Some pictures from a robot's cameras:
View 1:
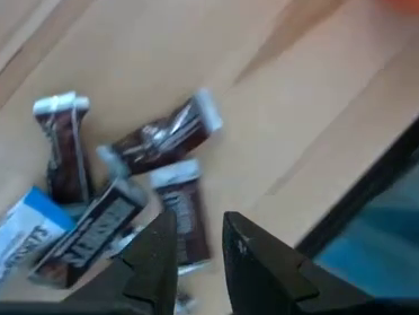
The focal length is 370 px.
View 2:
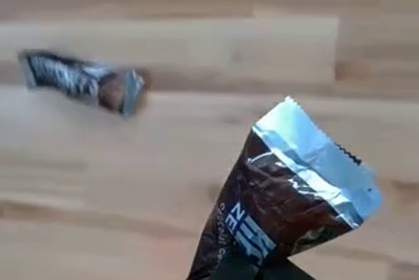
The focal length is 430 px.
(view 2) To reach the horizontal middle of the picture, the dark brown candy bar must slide right.
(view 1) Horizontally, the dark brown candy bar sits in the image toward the left.
